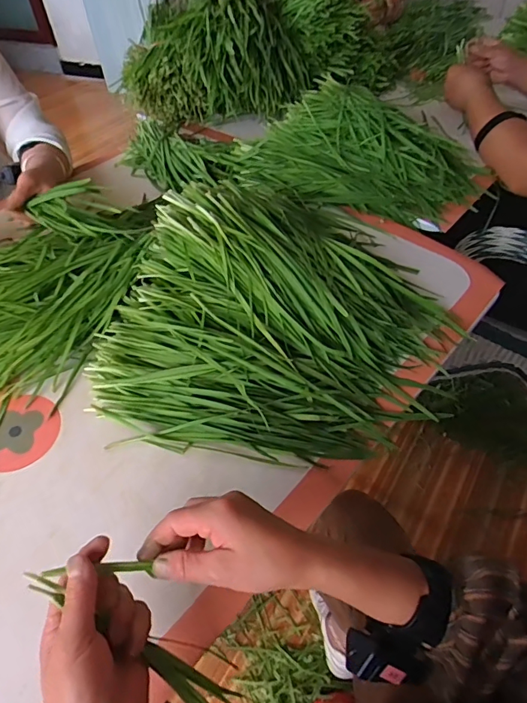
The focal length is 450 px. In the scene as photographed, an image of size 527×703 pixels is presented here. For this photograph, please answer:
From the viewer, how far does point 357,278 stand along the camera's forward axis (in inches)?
22.04

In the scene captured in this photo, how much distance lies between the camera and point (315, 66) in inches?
37.97

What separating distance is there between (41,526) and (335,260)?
0.431 metres

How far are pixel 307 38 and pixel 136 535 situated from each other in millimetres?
989

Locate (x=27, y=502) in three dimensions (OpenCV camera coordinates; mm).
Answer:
(-235, 150, 449)

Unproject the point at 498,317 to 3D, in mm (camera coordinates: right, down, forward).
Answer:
(567, -83, 1086)

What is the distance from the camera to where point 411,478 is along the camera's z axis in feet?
3.920

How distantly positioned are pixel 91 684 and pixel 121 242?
18.99 inches

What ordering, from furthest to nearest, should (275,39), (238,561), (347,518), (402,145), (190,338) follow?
(275,39)
(402,145)
(347,518)
(190,338)
(238,561)

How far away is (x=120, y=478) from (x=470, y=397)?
1108 mm

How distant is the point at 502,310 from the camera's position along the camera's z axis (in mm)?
1066

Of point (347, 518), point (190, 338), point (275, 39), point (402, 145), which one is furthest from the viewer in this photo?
point (275, 39)

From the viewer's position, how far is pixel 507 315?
107.3 centimetres

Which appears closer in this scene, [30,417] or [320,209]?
[30,417]

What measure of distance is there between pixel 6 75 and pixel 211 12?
0.403 meters

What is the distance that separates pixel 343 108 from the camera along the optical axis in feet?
2.674

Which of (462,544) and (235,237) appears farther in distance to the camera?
(462,544)

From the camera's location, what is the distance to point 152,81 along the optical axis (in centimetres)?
90.8

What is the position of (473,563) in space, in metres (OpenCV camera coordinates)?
(0.174, 0.175, 0.373)

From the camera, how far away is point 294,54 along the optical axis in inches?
35.92

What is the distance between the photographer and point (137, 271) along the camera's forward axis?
0.581m

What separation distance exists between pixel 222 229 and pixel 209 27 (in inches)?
23.53

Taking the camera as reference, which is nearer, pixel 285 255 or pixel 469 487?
pixel 285 255
